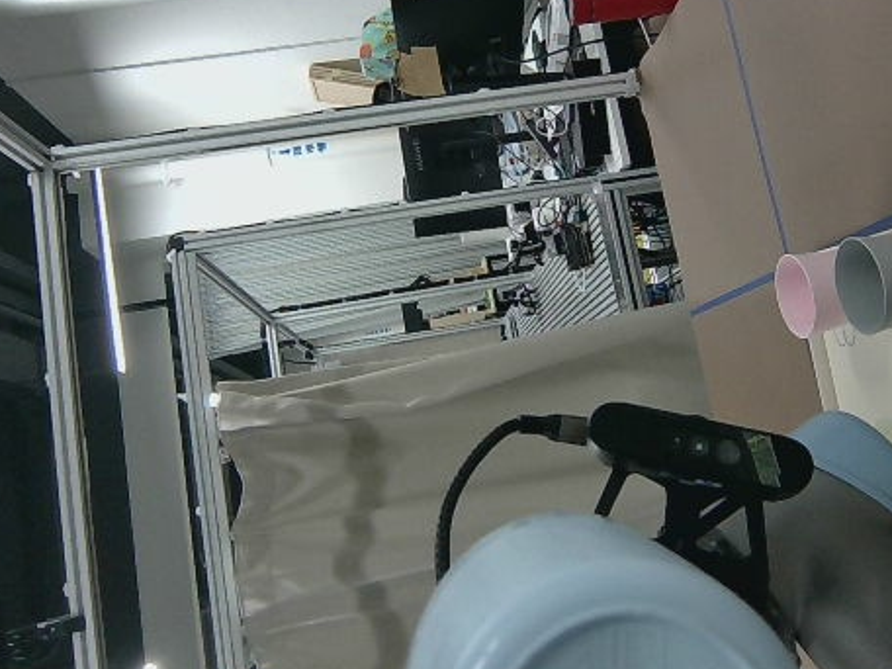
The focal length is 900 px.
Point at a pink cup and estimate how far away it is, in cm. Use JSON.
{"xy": [808, 300], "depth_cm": 79.5}
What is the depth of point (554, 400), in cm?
190.2
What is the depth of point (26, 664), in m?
1.212
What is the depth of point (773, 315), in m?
1.081
